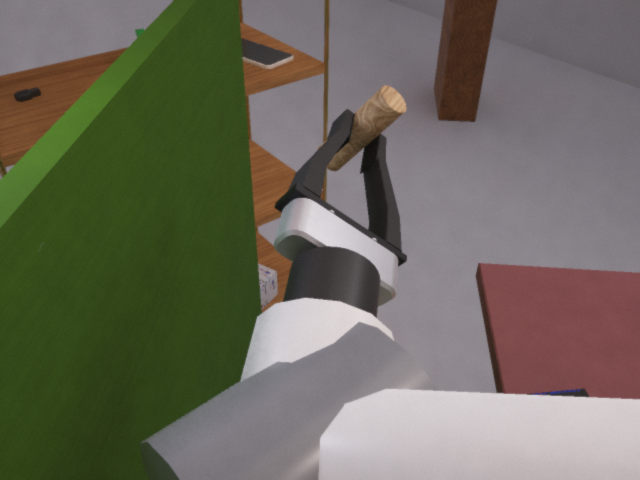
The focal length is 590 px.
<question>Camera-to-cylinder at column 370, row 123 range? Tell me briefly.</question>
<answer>I'd estimate 42.2 cm.</answer>
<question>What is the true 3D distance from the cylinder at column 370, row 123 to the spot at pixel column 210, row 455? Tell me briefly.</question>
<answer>Roughly 26.9 cm.</answer>
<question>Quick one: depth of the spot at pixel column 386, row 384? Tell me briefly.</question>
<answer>Roughly 25.2 cm.</answer>
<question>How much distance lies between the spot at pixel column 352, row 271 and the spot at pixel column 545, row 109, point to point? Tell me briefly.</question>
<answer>293.1 cm</answer>
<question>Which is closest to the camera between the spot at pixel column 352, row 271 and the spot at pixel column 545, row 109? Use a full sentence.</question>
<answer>The closer one is the spot at pixel column 352, row 271.</answer>
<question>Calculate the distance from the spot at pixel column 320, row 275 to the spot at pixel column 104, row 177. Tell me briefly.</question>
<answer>roughly 15.0 cm</answer>
